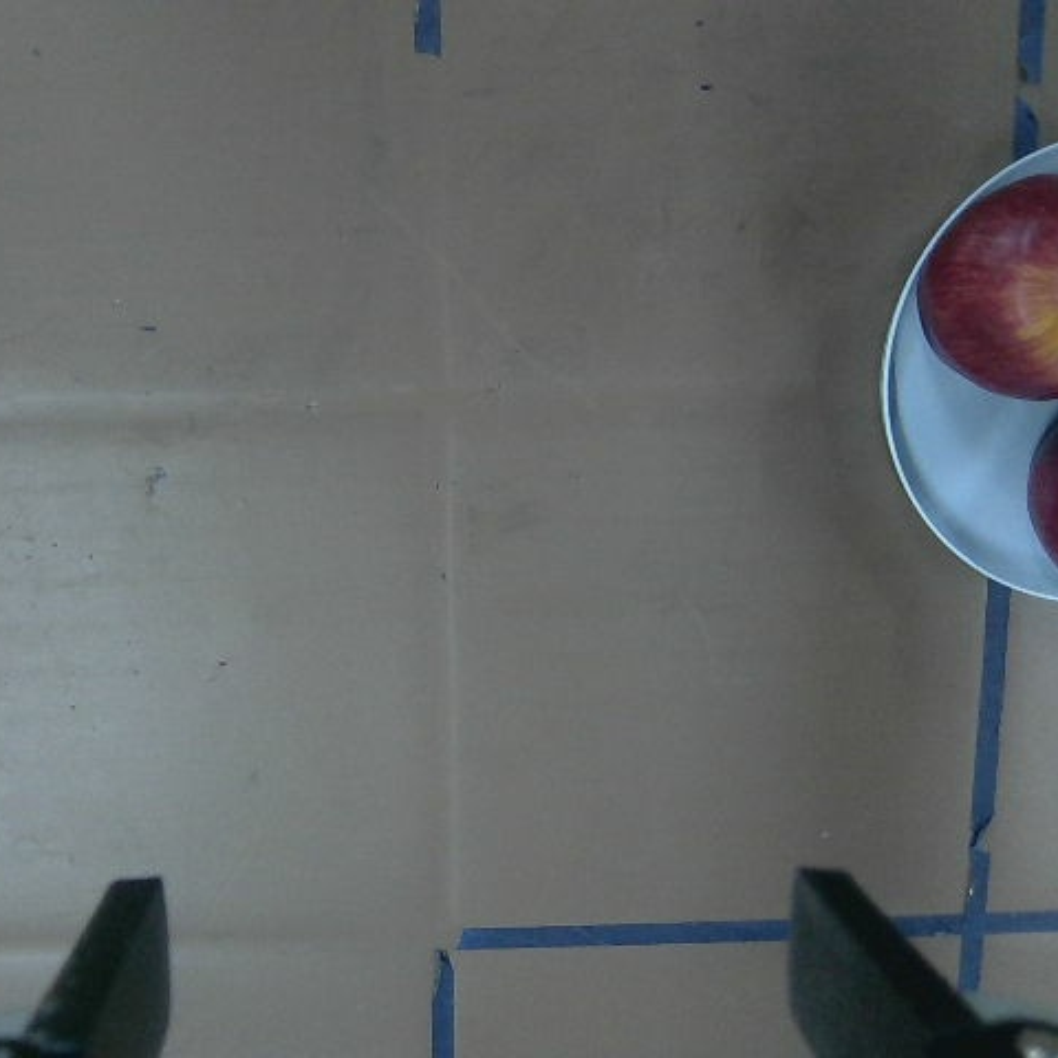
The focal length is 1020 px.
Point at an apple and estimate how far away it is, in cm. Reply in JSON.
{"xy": [1006, 296], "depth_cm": 34.2}
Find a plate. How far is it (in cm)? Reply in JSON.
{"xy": [962, 439], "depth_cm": 41.1}
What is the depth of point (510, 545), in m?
0.424
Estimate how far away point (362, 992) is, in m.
0.455
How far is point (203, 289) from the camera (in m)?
0.408
